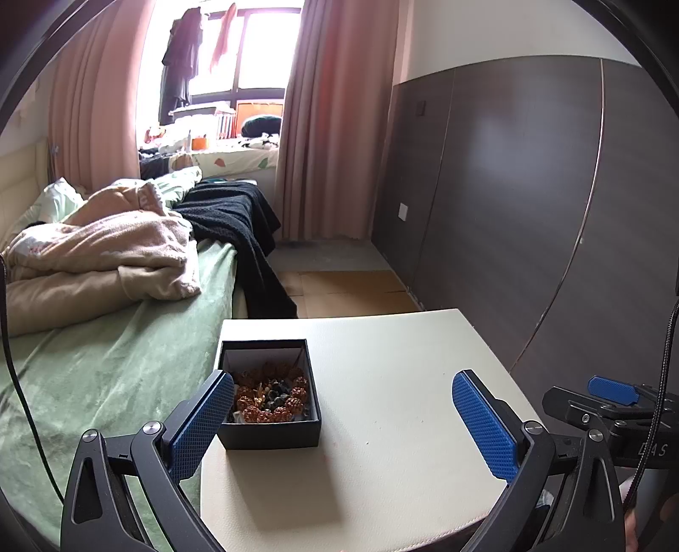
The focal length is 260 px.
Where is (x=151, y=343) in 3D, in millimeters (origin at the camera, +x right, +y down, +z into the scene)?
(-298, 75, 326)

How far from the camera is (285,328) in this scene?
1.325ft

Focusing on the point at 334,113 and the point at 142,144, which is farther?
the point at 142,144

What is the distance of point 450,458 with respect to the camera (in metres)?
0.240

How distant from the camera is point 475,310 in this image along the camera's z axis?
2.877ft

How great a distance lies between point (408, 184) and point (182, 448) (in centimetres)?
146.4

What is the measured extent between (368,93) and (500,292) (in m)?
1.357

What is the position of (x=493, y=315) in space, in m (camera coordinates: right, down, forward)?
(0.516, 0.067, 0.780)

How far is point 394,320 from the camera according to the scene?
0.446m

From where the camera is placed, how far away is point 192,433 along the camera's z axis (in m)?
0.068

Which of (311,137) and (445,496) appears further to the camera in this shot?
(311,137)

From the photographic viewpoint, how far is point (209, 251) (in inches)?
23.92

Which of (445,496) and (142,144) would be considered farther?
(142,144)

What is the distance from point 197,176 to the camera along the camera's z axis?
1.214 meters

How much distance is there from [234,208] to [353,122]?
0.985m

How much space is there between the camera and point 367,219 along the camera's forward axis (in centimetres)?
175.2

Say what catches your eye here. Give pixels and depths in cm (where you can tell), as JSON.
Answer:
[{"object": "green bed cover", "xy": [106, 382]}, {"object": "small black box", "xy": [272, 433], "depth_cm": 21.4}]

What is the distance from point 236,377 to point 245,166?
1567 millimetres
